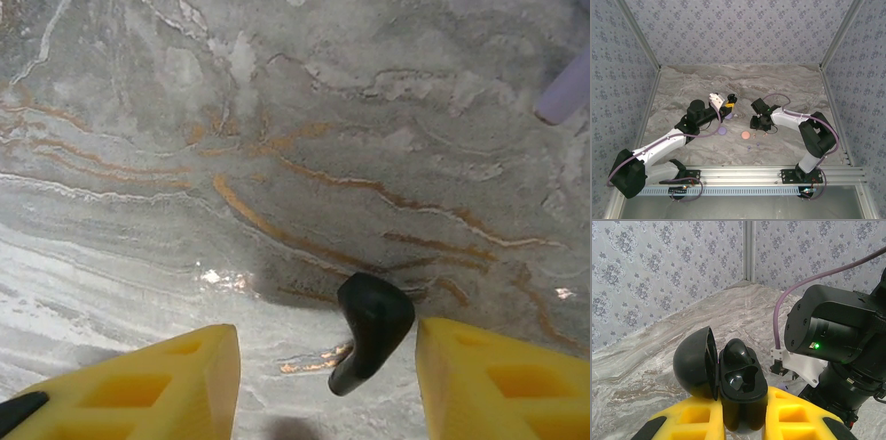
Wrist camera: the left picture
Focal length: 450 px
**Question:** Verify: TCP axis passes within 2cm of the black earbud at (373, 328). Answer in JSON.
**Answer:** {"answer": true}

